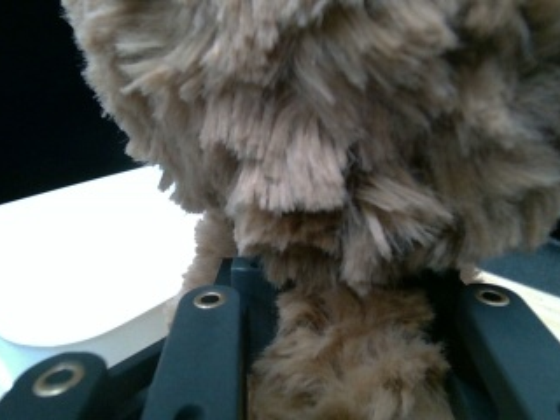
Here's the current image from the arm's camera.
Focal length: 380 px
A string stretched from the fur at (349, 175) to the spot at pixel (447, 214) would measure 1.8cm.
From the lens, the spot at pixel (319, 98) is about 5.6cm away.
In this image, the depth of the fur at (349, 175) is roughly 6.2cm.
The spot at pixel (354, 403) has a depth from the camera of 6.4cm.
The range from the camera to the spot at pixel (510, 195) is 5.9cm.
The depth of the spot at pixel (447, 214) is 6.2cm.
